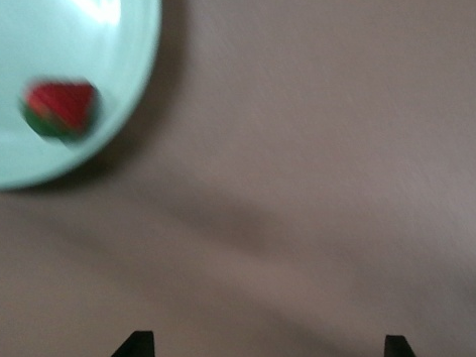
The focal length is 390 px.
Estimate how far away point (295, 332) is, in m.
0.26
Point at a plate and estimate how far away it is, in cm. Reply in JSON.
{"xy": [47, 20], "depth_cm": 21.6}
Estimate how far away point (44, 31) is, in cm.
21.7
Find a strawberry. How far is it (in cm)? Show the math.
Pixel: (60, 109)
Edge pixels: (60, 82), (60, 137)
Span in the image = 137 - 82 = 55 px
Real span ≈ 2.9 cm
Depth = focal length * real span / span in the image = 390 * 2.9 / 55 = 20.6 cm
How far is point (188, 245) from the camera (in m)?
0.25
